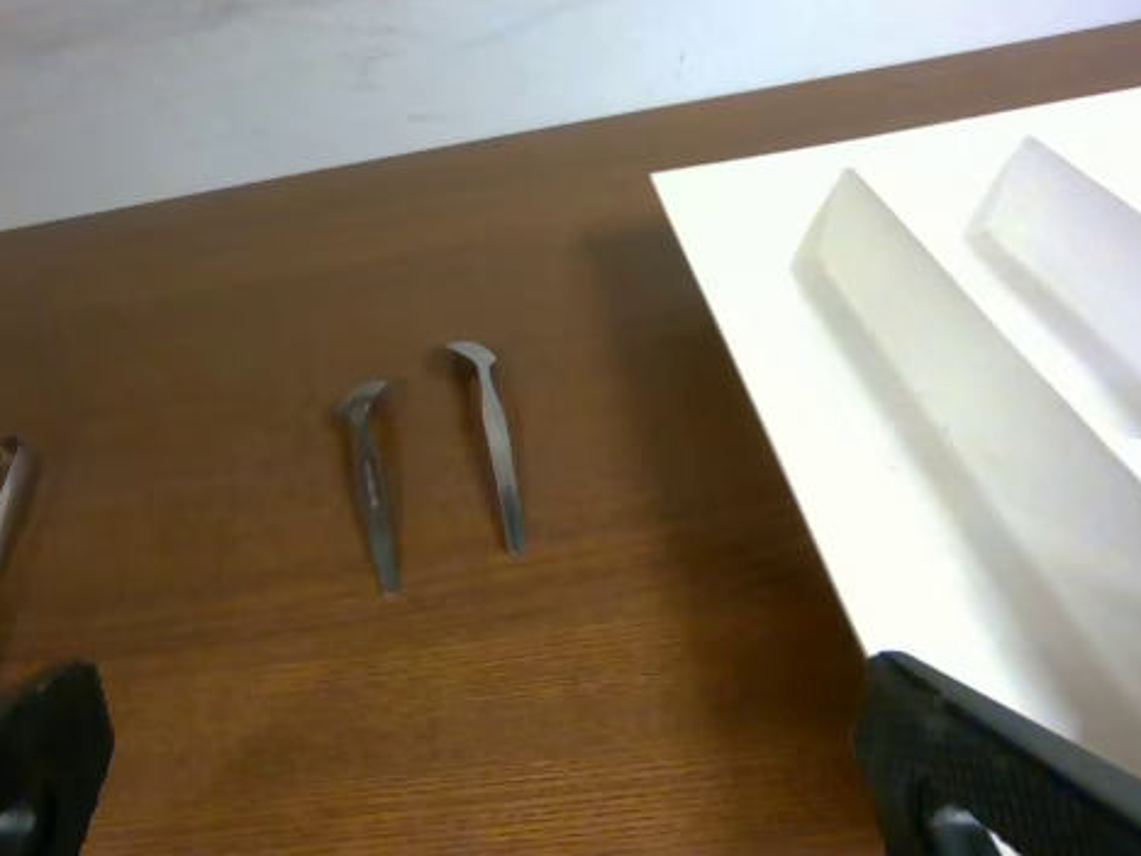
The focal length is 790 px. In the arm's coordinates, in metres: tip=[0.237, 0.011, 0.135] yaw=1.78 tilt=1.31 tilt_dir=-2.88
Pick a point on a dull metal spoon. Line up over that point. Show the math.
Dull metal spoon: pixel (357, 403)
Spot straight below the gripper: below the image
Error right in the image ≈ -0.087 m
Error up in the image ≈ 0.236 m
Image right, in the arm's axes = (cos(yaw), sin(yaw)) = (cos(1.78), sin(1.78)) = (-0.208, 0.978)
Image up, in the arm's axes = (-sin(yaw), cos(yaw)) = (-0.978, -0.208)
Move = error right × image right + error up × image up = -0.087 × (-0.208, 0.978) + 0.236 × (-0.978, -0.208) = (-0.213, -0.134) m
New position = tip + move = (0.237, 0.011) + (-0.213, -0.134) = (0.024, -0.123) m
Length of the move = √((-0.213)² + (-0.134)²) = 0.252 m
Lined up before the move (within 0.02 m)? 0.252 ≥ 0.02, so no
